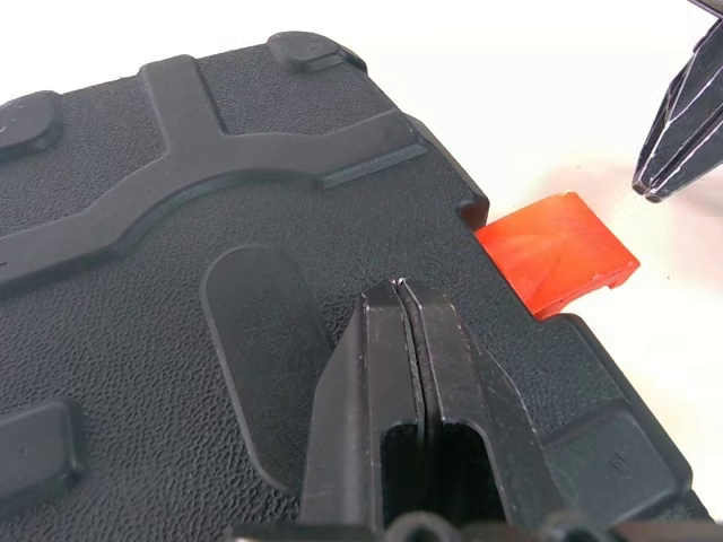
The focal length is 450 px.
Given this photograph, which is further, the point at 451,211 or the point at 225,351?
the point at 451,211

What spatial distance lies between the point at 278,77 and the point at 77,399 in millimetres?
110

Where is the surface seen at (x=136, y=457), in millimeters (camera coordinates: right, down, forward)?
(-43, 35, 84)

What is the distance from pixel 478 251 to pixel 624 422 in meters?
0.049

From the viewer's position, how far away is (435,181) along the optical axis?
0.124 meters

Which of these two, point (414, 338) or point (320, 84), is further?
point (320, 84)

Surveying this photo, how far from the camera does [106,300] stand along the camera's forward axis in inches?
3.97

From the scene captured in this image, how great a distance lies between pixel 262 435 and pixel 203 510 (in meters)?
0.016

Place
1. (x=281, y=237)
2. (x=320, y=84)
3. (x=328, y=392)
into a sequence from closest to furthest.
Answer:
(x=328, y=392), (x=281, y=237), (x=320, y=84)

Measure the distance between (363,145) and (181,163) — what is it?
0.050 meters

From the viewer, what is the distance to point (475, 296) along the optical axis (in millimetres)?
107

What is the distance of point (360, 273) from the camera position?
0.353ft

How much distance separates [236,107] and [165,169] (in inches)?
1.29

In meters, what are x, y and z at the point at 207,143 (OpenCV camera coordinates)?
(-0.044, -0.037, 0.125)

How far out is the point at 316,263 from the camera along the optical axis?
0.108 meters

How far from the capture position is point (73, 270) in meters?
0.105

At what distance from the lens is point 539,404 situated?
94 millimetres

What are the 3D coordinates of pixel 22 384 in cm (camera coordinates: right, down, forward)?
(-7.2, 2.4, 9.3)

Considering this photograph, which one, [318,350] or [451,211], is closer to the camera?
[318,350]

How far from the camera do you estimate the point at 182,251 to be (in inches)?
4.27

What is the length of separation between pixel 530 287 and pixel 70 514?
0.347 ft

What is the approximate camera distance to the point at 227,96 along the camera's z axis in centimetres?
14.0

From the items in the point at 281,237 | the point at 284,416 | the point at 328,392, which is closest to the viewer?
the point at 328,392
